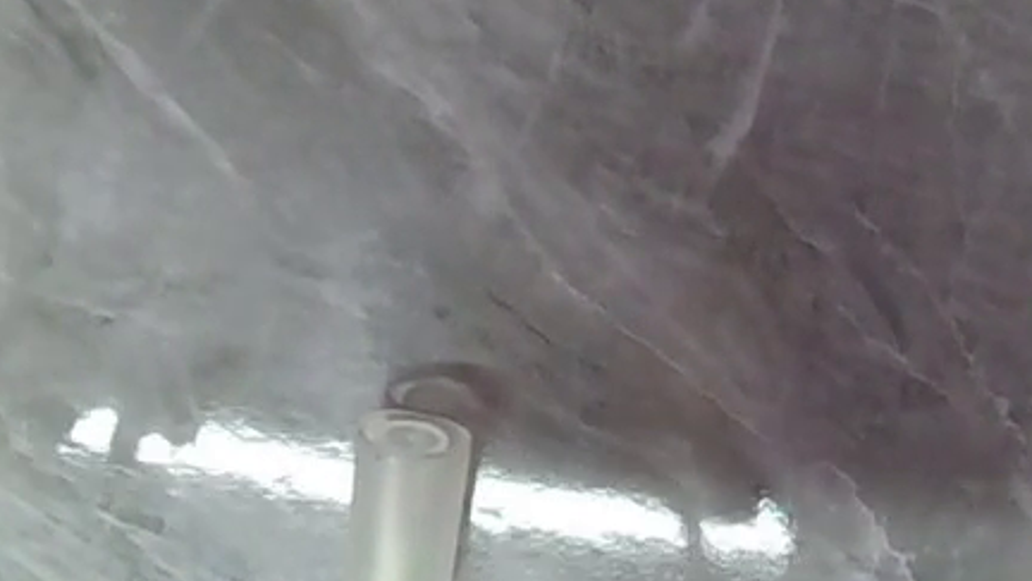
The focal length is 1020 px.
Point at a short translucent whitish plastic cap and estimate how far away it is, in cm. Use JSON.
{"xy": [412, 457], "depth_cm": 13.7}
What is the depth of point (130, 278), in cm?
14.4
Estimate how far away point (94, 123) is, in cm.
14.0
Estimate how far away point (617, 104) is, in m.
0.123
